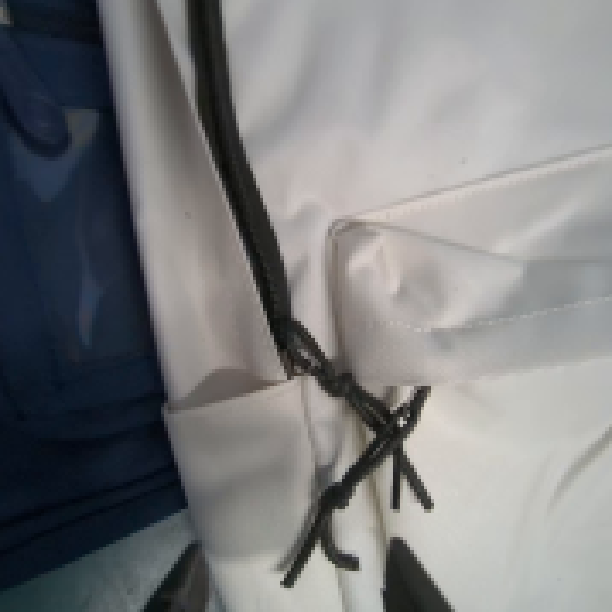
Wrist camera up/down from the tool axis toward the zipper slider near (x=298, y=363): Up
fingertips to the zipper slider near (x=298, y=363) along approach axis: 1.8 inches
